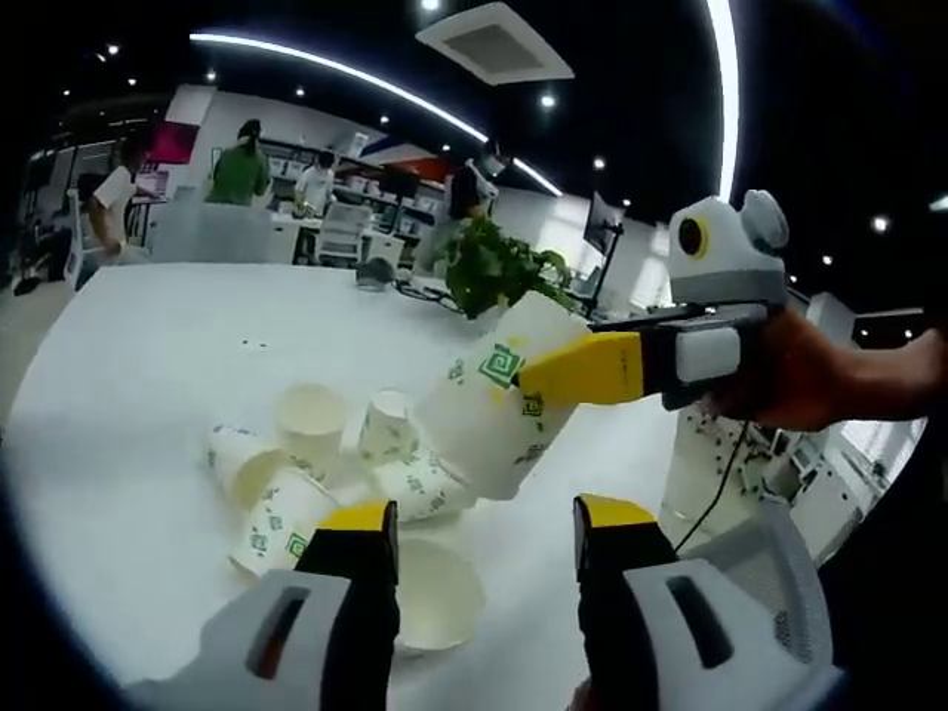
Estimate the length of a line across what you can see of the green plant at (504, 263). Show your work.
Actual size ≈ 30.4 cm
Opposite edges: (447, 271), (561, 256)
Size in pixels = √((561 - 447)² + (271 - 256)²) = 115 px
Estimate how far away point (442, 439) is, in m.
0.130
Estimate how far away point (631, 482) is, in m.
0.440
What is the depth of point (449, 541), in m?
0.261
